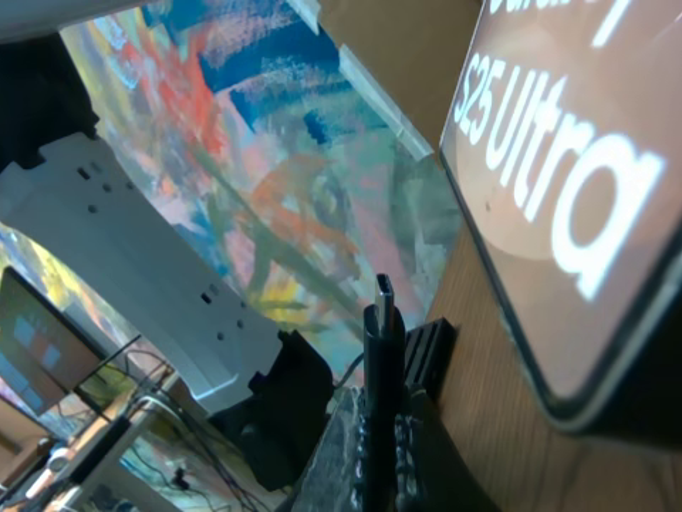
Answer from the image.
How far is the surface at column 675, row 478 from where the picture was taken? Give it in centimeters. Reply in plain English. Maybe 23.6 cm.
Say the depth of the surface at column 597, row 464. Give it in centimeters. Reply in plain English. That's 27.6 cm.
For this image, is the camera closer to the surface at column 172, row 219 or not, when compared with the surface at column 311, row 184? no
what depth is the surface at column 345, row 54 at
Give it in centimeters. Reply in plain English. About 74.6 cm from the camera.
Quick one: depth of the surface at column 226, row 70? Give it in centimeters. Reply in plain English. The depth is 87.6 cm.
